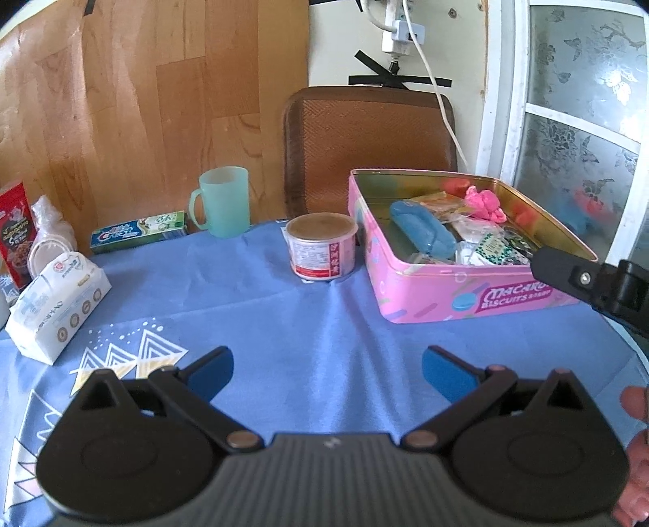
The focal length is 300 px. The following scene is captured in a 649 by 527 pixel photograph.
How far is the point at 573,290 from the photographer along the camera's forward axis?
0.106m

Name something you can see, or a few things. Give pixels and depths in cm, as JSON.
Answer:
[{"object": "tin", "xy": [450, 292], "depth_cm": 27.2}]

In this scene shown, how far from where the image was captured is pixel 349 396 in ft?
0.740

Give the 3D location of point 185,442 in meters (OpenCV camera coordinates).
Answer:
(-0.032, 0.036, 0.053)

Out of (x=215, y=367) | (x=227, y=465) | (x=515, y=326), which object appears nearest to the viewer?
(x=227, y=465)

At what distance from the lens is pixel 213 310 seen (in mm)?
312

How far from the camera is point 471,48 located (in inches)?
18.55

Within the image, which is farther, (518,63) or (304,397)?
(518,63)

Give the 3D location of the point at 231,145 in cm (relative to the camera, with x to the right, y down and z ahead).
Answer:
(-18.2, -23.6, 48.4)

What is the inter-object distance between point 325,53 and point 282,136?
0.586 feet

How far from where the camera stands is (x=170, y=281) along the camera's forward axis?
0.358 metres

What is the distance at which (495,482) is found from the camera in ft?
0.133

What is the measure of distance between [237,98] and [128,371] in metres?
0.450

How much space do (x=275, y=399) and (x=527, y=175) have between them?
0.673 m

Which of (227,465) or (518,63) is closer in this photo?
(227,465)

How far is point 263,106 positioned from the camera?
0.460m

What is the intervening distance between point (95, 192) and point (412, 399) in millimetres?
626

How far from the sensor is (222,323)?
296mm
